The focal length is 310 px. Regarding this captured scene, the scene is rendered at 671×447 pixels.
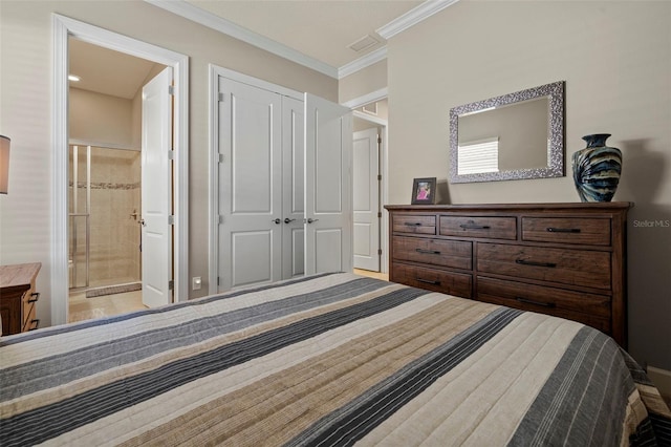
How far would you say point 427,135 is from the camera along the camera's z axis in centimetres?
287

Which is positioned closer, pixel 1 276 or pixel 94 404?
pixel 94 404

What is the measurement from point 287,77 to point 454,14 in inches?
74.4

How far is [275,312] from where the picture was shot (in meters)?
1.15

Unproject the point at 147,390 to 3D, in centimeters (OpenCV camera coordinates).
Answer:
(-39, 35, 65)

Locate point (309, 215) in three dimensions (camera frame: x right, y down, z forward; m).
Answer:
(-0.27, -0.08, 3.33)

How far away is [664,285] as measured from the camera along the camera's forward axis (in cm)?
178

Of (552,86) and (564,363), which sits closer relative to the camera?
(564,363)

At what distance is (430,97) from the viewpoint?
2846 millimetres

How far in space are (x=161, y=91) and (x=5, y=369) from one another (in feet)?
9.86

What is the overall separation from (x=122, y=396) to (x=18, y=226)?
2.39m

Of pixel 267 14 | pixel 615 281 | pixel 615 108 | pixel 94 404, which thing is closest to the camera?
pixel 94 404

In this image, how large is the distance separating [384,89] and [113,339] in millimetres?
3458

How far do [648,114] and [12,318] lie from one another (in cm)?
355

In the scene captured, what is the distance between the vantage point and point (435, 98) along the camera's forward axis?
281 centimetres

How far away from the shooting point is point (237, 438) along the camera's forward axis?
51cm

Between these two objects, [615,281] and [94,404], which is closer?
[94,404]

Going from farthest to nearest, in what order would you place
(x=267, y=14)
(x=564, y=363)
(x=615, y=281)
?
(x=267, y=14)
(x=615, y=281)
(x=564, y=363)

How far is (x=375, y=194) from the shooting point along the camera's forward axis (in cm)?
504

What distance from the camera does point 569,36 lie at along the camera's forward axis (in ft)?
6.87

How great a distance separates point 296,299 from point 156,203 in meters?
2.55

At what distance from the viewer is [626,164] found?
187 cm

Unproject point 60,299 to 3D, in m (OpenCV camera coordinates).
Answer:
(-2.06, 0.57, 2.34)
